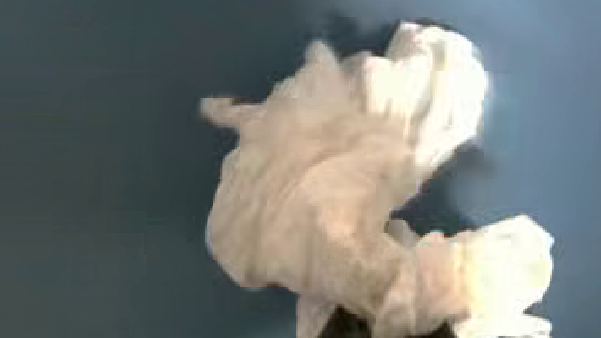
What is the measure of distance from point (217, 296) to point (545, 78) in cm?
7.6

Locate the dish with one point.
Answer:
[39,132]

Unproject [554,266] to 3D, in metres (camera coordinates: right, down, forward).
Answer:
(0.049, 0.019, 0.101)

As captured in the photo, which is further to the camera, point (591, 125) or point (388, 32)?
point (388, 32)

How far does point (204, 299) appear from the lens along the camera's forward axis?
0.372 feet

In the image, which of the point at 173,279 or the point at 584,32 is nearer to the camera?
the point at 584,32

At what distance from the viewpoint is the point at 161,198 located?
0.112 m

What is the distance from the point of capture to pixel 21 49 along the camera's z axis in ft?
0.348

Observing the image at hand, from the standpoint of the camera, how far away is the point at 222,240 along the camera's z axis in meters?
0.106

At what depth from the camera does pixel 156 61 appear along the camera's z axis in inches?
4.37

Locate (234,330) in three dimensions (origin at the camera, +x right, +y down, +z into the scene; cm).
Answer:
(-1.3, 3.2, 11.4)

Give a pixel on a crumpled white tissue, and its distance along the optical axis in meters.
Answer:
(361, 193), 0.100 meters

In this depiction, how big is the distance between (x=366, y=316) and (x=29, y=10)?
0.080m

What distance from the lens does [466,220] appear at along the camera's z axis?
11.5 cm

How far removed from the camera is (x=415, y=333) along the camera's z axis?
0.079 meters

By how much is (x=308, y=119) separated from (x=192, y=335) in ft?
0.158

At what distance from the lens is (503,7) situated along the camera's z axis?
0.308 feet

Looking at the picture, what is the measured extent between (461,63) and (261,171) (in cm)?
4.4
